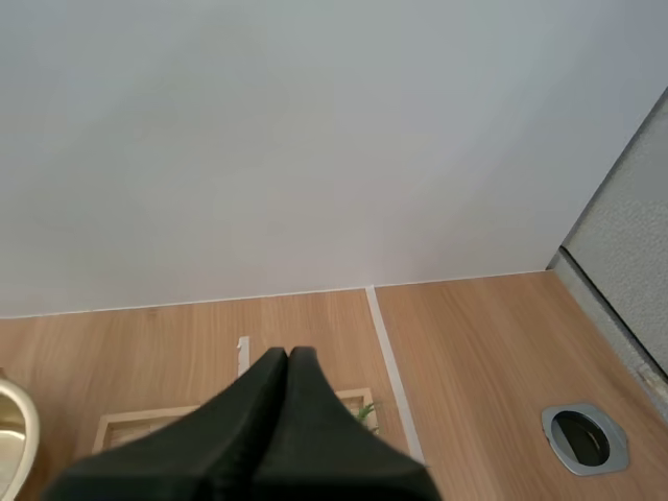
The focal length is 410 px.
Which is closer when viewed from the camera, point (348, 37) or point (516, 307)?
point (348, 37)

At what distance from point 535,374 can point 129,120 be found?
481 mm

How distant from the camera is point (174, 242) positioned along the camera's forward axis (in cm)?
43.1

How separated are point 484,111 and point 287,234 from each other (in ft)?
0.759

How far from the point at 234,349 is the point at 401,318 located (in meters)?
0.205

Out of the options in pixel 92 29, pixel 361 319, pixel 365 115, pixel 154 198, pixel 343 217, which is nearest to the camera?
pixel 92 29

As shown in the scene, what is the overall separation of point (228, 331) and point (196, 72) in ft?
0.960

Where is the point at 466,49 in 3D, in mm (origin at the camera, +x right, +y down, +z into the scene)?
(103, -164, 320)

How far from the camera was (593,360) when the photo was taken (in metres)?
0.472

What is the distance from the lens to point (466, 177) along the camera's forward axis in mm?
423

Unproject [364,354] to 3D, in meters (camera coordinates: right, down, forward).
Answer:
(0.033, 0.115, 0.467)

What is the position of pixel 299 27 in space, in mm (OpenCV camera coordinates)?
(-27, -163, 288)

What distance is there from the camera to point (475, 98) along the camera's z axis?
0.355 metres

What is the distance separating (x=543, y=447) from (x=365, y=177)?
1.053 feet

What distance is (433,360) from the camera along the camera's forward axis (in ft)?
1.525

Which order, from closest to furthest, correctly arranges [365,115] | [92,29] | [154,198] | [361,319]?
[92,29]
[365,115]
[154,198]
[361,319]

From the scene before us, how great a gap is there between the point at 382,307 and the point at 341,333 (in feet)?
0.217

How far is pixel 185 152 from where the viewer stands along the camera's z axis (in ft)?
1.150

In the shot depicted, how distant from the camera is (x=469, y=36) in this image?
1.023 feet

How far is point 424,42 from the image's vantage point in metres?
0.310

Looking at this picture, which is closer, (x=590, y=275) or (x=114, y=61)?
(x=114, y=61)

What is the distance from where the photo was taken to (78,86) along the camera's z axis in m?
0.296
